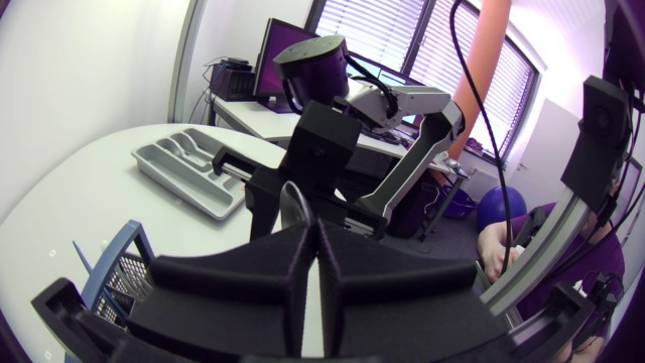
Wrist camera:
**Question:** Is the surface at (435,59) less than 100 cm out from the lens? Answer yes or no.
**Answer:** no

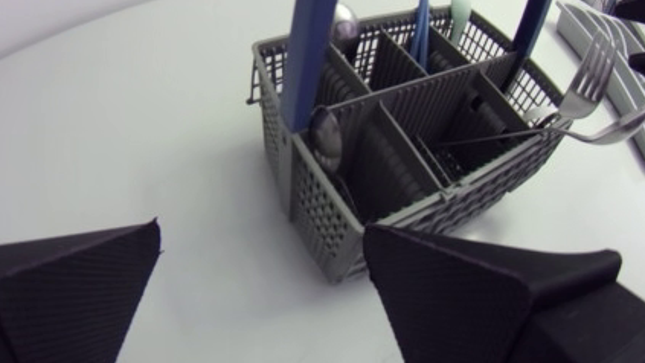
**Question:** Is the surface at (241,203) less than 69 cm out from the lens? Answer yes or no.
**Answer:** yes

